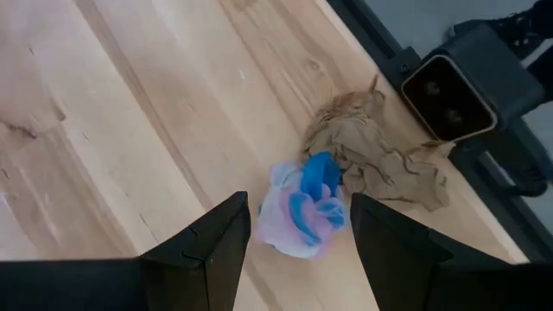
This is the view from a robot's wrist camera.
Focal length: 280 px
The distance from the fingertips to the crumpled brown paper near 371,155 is 5.0 centimeters.
